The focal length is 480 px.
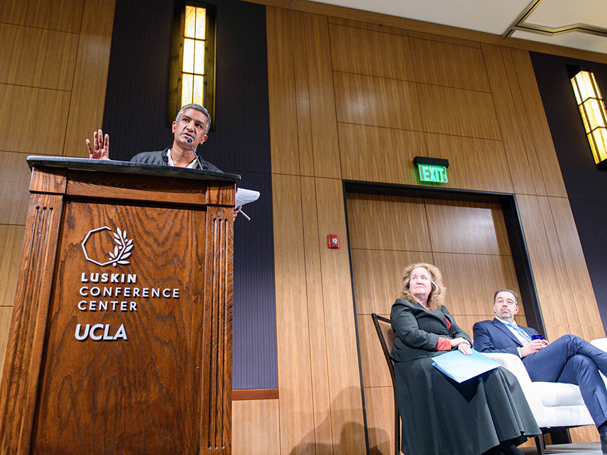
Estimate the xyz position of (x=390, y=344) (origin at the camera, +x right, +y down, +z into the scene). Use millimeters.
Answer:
(506, 676, 2778)

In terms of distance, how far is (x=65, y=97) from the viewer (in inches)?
143

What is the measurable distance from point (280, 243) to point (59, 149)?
1.70m

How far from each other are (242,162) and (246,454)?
6.85 ft

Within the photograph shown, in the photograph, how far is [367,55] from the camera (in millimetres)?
4582

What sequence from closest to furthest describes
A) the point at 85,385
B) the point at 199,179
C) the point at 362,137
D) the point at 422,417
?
the point at 85,385 → the point at 199,179 → the point at 422,417 → the point at 362,137

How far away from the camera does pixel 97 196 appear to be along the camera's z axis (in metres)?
1.25

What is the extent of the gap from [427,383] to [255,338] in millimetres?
1363

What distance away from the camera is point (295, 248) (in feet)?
12.0

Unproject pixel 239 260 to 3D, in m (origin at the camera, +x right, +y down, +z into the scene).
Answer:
(-0.46, 0.24, 3.51)

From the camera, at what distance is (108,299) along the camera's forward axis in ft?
3.95

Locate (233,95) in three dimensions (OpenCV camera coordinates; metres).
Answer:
(-0.58, -1.09, 4.00)

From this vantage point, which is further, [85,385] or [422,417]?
[422,417]

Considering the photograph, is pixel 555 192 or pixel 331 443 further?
pixel 555 192

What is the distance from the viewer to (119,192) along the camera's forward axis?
1267mm

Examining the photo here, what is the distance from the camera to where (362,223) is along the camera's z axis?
162 inches

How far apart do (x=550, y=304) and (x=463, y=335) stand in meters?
1.85

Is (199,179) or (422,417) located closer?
(199,179)

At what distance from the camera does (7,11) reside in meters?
3.78

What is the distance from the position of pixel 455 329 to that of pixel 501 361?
303 mm

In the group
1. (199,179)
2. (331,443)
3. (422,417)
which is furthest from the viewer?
(331,443)

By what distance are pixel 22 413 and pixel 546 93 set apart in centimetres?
544

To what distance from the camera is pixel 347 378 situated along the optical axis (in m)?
3.44
